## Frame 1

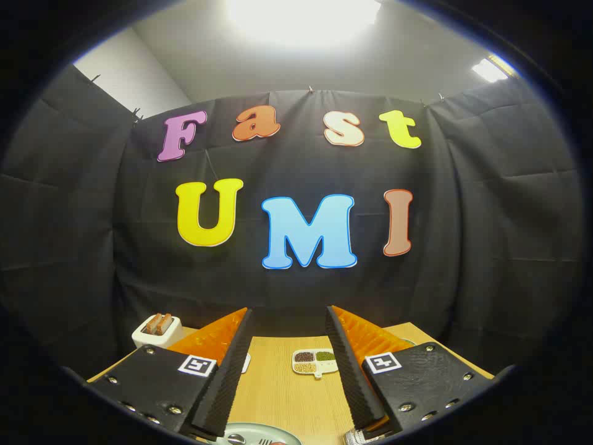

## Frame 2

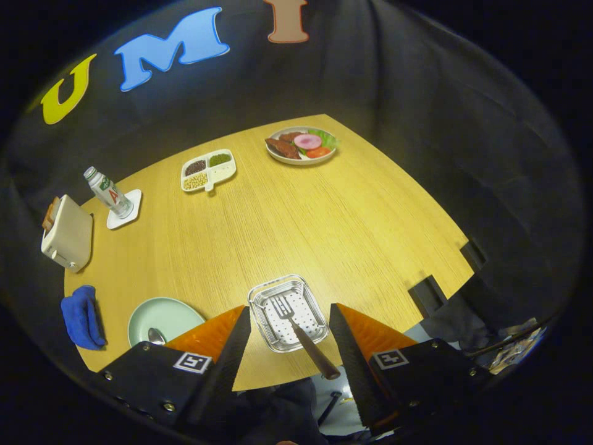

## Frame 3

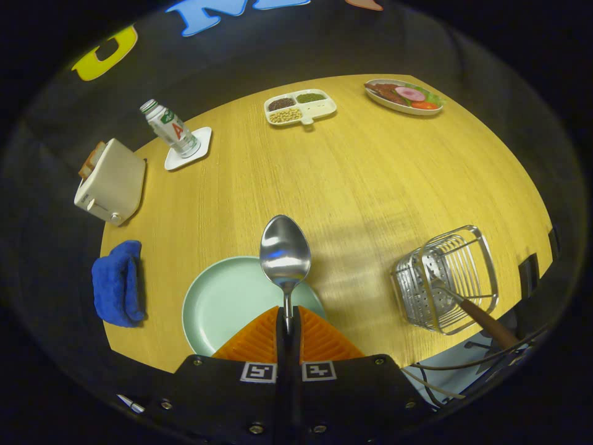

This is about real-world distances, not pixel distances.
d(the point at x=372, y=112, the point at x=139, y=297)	26 inches
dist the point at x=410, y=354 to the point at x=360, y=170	12 inches
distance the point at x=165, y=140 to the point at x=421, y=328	23 inches
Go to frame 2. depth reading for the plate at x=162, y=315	10 inches
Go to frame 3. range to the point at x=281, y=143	14 inches
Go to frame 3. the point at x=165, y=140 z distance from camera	13 inches
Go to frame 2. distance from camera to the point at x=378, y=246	14 inches
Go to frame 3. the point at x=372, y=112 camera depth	14 inches
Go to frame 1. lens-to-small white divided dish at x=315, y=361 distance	19 inches
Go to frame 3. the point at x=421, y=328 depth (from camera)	7 inches
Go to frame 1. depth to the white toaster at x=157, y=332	14 inches
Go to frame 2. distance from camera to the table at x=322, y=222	16 inches
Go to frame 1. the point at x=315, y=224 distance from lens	26 inches
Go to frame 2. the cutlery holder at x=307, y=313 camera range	11 inches
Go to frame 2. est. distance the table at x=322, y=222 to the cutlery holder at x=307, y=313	8 inches
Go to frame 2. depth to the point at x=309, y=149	20 inches
